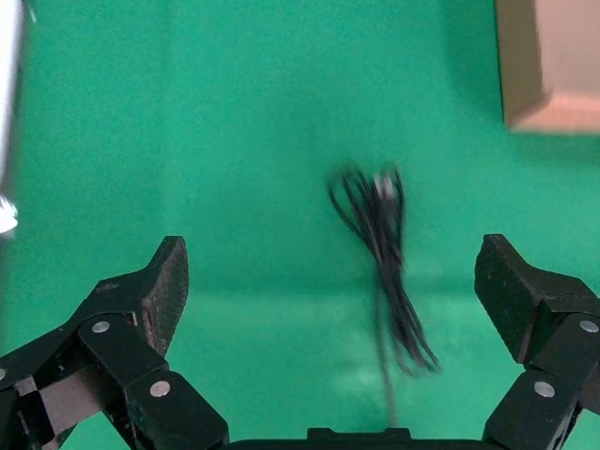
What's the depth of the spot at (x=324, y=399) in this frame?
approximately 31.6 cm
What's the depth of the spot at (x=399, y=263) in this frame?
approximately 32.8 cm
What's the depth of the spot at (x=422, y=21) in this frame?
approximately 35.5 cm
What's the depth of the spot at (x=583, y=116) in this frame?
approximately 31.8 cm
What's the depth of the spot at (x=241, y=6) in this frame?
approximately 33.5 cm
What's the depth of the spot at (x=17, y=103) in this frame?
approximately 30.3 cm
